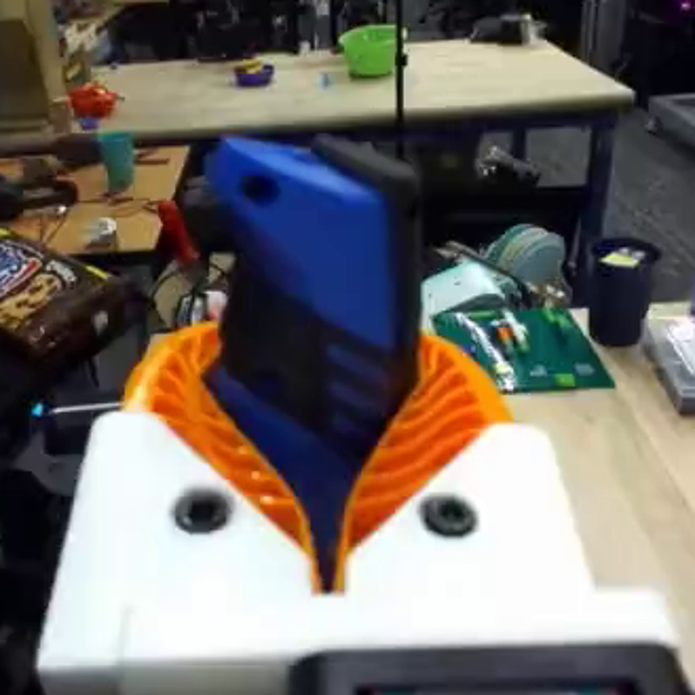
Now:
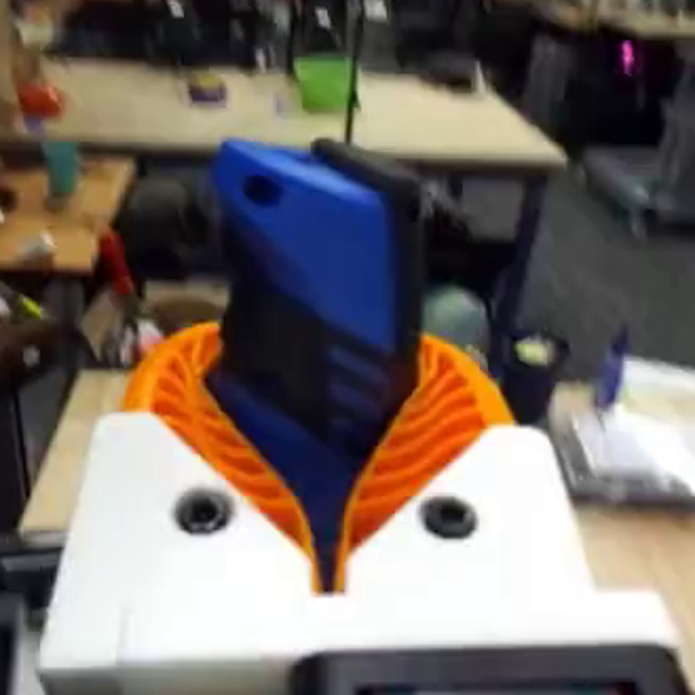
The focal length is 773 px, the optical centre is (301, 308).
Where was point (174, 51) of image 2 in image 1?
[217, 47]
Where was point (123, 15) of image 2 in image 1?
[163, 16]
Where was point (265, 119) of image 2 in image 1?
[312, 94]
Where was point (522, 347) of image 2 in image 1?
[609, 259]
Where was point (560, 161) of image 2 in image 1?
[627, 101]
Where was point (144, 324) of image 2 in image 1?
[212, 293]
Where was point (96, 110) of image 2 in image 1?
[146, 104]
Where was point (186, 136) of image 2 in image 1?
[236, 118]
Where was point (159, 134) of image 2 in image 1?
[209, 119]
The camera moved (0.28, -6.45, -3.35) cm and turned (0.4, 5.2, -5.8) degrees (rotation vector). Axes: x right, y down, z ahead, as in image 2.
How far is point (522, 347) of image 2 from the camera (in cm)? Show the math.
In image 1: (609, 259)
Lens distortion: small
Corrected for the turn = (609, 259) rotated by (-0.4, -5.2, 5.8) degrees = (533, 293)
Parallax in y = 293 - 347 = -54 px
Pixels from centre = 293 - 308 = -15 px
Depth = (focal length · move down - pixels from centre · move ahead) / parallax = (773 · (-6.45) - (-15) · (-3.35)) / (-54) = (-4985.85 - 50.25) / (-54) = -5036.1 / (-54) = 93.3 cm
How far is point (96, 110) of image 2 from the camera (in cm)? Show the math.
In image 1: (146, 104)
Lens distortion: small
Corrected for the turn = (146, 104) rotated by (-0.4, -5.2, 5.8) degrees = (94, 87)
Parallax in y = 87 - 110 = -23 px
Pixels from centre = 87 - 308 = -221 px
Depth = (focal length · move down - pixels from centre · move ahead) / parallax = (773 · (-6.45) - (-221) · (-3.35)) / (-23) = (-4985.85 - 740.35) / (-23) = -5726.2 / (-23) = 249.0 cm
